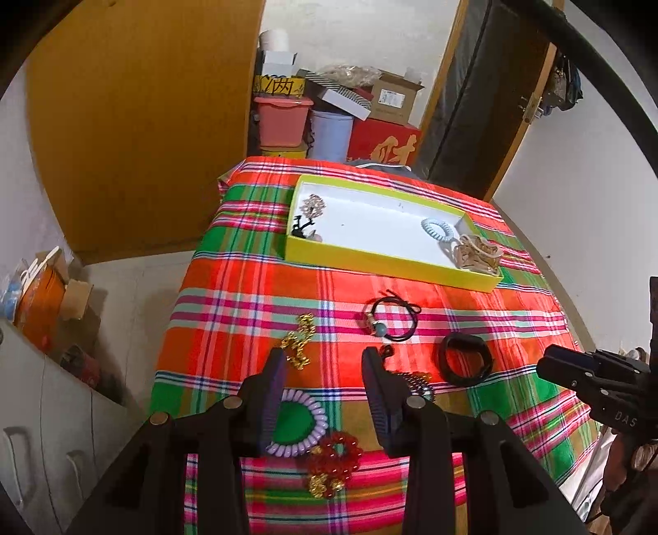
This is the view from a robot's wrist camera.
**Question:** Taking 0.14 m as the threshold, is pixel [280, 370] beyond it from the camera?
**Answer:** No

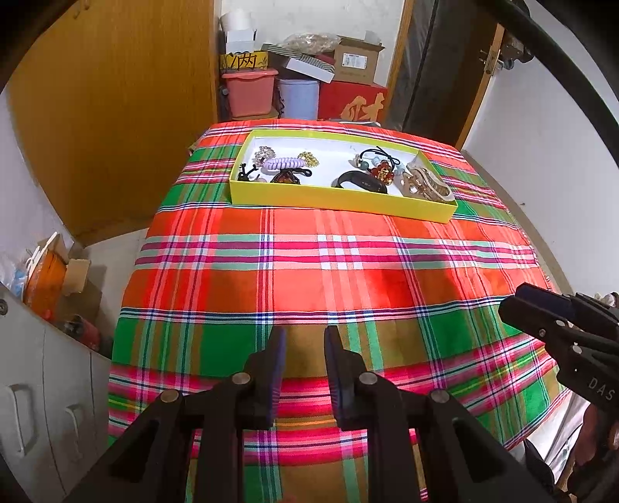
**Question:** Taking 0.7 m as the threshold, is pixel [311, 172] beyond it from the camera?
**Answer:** No

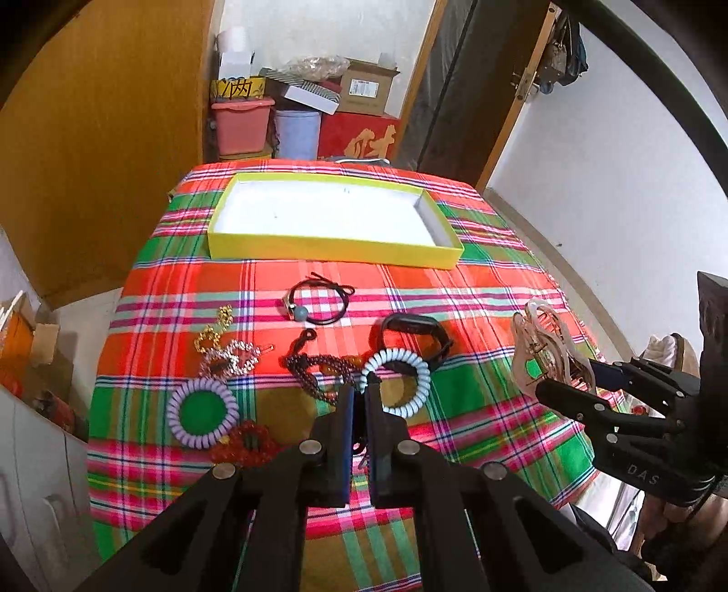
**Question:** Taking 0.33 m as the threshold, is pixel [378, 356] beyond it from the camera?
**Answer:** No

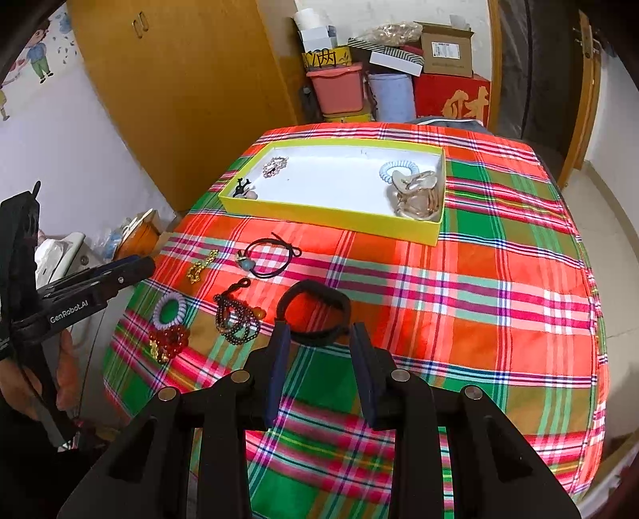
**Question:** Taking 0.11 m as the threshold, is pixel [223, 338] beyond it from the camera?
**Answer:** Yes

